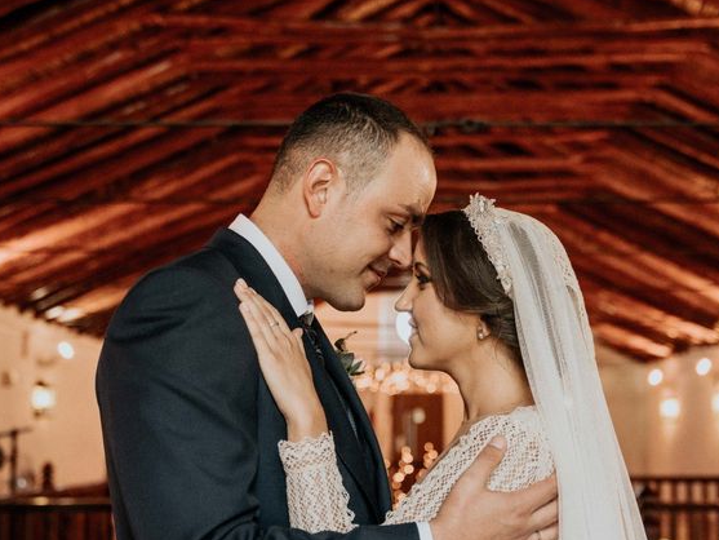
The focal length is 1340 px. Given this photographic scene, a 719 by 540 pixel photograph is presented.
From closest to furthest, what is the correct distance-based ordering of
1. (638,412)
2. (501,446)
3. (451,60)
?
(501,446) < (451,60) < (638,412)

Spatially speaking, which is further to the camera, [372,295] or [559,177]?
[372,295]

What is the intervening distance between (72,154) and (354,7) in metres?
2.94

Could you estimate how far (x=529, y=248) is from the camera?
2954 mm

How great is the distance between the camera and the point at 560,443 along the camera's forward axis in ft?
8.75

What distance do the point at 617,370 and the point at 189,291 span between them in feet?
87.2

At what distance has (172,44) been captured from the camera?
34.3ft

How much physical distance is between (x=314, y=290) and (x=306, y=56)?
969cm

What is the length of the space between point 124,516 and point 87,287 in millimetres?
16153

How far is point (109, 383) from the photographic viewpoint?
2043mm

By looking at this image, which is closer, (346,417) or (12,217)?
(346,417)

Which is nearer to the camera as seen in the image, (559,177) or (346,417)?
(346,417)

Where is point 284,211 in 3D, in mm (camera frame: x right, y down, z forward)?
(-128, -101, 2297)

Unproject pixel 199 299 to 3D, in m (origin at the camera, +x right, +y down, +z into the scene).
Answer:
(-0.24, 0.04, 2.03)

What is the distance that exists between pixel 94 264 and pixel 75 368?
4127 mm

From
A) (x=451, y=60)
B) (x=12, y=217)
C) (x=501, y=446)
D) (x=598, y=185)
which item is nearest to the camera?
(x=501, y=446)

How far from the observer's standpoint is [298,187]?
229 cm

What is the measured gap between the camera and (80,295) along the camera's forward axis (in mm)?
18198

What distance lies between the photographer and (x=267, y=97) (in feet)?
40.3

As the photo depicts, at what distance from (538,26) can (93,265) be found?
336 inches

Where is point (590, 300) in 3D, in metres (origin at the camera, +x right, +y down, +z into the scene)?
(3.81, 0.50, 21.96)

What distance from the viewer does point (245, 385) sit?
2.04 meters

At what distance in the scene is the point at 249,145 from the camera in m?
13.9
